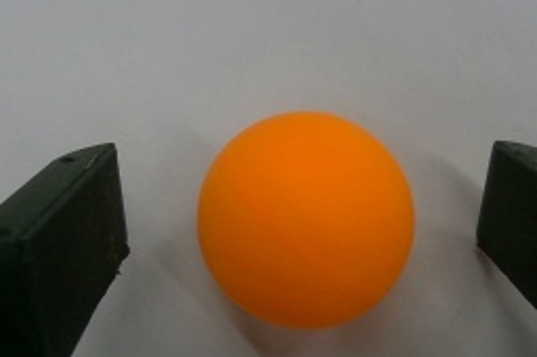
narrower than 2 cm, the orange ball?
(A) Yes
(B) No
(B)
